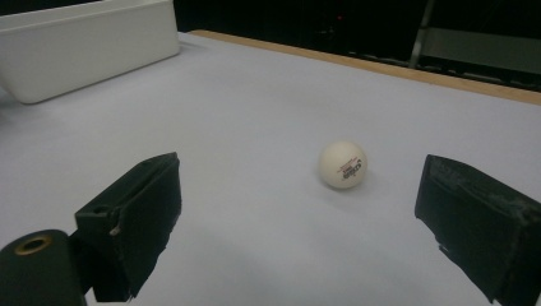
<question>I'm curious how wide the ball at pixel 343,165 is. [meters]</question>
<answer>Approx. 0.038 meters</answer>
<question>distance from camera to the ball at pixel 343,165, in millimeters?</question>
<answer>Approx. 216 millimeters</answer>
